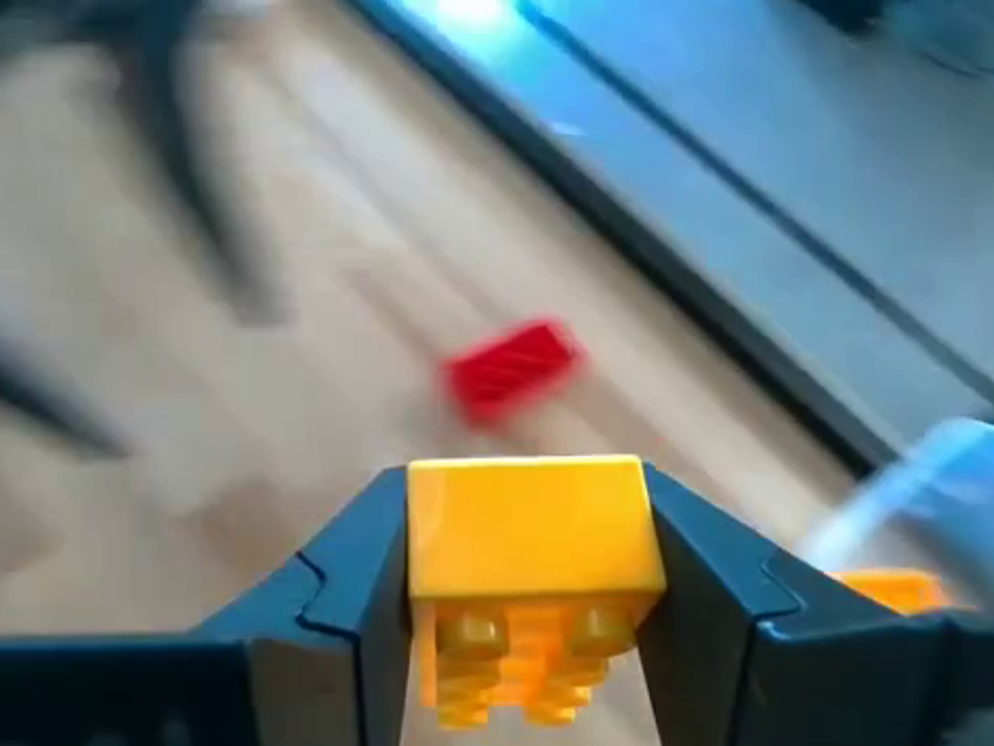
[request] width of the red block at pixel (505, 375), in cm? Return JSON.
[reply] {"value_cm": 3.5}
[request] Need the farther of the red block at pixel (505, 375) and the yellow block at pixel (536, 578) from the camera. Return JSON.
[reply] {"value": "red block"}
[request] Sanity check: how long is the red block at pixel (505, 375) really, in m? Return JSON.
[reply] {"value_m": 0.067}
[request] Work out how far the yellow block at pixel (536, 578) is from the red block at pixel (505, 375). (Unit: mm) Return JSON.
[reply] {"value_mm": 251}
